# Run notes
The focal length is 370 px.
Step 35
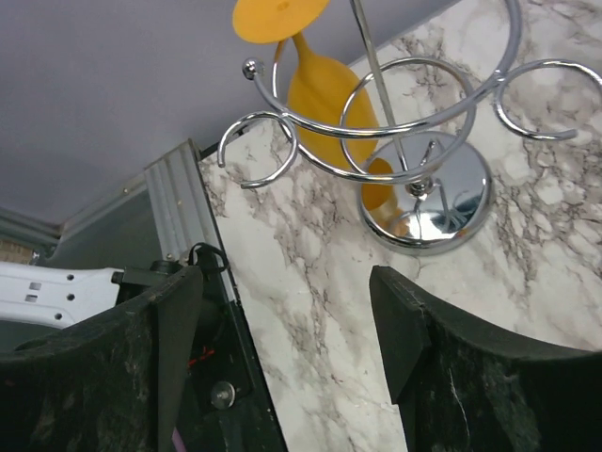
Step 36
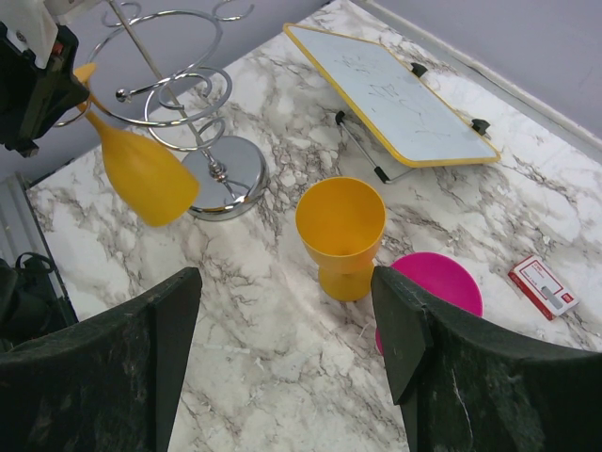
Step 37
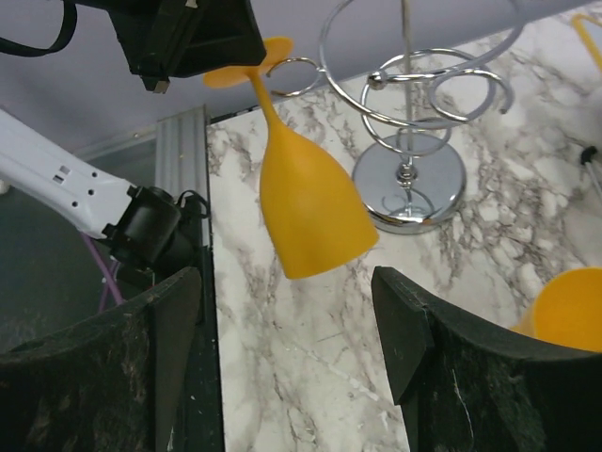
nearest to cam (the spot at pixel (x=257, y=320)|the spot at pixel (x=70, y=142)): the spot at pixel (x=257, y=320)
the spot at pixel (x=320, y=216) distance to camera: 26.0 cm
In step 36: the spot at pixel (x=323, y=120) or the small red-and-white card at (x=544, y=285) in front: the small red-and-white card at (x=544, y=285)
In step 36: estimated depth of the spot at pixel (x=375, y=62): 56.3 cm
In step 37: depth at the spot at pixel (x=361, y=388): 39.3 cm
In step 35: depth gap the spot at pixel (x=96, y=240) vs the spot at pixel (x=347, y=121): 27.7 cm
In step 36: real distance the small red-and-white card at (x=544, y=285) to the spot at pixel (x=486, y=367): 45.0 cm
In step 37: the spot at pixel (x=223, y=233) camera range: 52.6 cm
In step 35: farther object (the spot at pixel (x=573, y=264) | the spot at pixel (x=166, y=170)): the spot at pixel (x=166, y=170)
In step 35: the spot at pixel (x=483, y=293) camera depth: 36.4 cm
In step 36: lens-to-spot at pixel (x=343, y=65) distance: 49.5 cm
